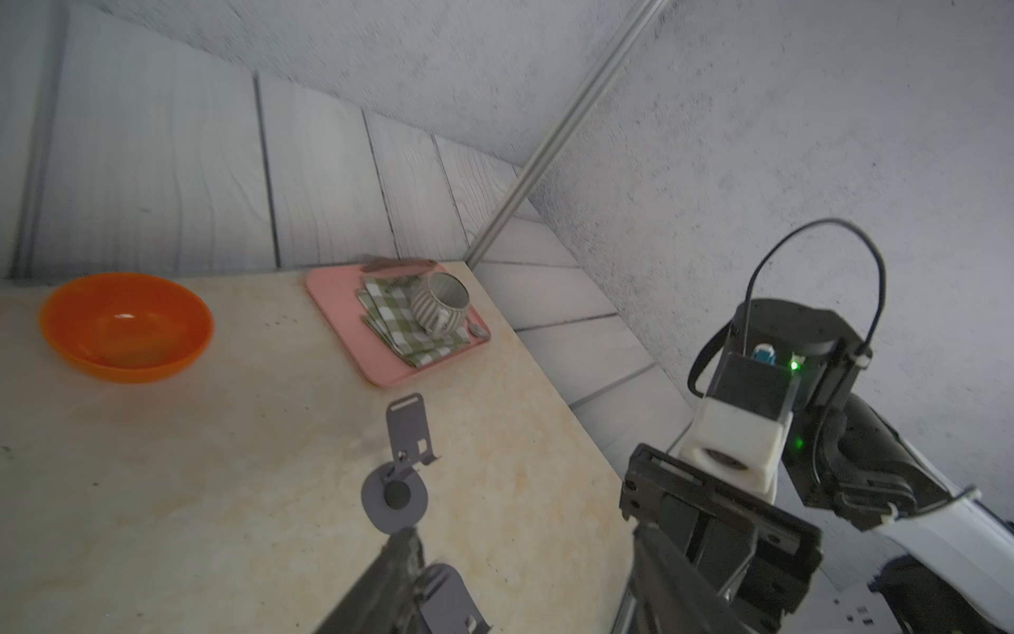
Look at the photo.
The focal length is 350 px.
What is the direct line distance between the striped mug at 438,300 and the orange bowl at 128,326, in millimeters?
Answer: 352 millimeters
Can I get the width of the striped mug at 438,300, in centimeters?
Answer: 10.8 centimeters
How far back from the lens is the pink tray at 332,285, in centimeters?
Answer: 57.2 centimeters
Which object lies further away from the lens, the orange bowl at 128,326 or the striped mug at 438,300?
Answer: The striped mug
